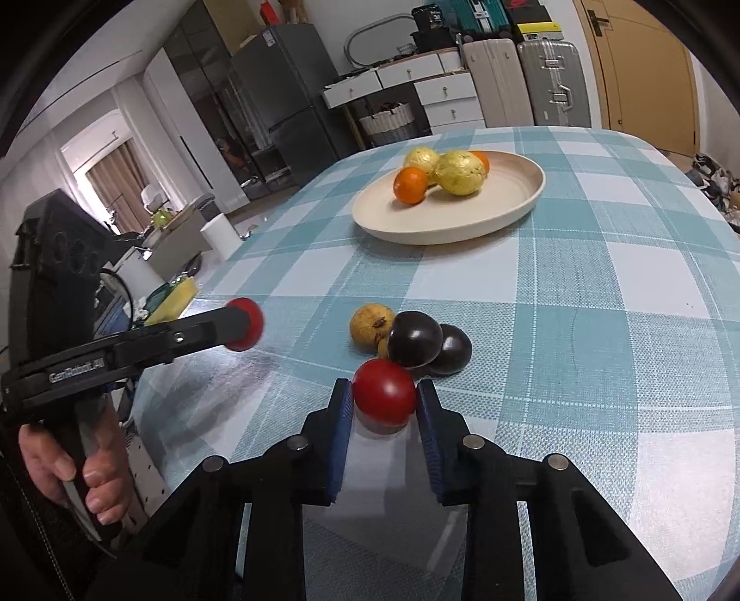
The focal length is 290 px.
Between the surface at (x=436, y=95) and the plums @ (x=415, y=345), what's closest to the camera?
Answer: the plums @ (x=415, y=345)
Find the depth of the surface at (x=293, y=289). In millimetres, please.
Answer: about 263 mm
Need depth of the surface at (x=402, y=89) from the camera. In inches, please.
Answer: about 56.8 in
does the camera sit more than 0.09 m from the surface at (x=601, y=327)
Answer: yes
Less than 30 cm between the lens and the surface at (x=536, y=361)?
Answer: yes
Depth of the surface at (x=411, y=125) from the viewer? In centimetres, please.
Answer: about 151.2 cm
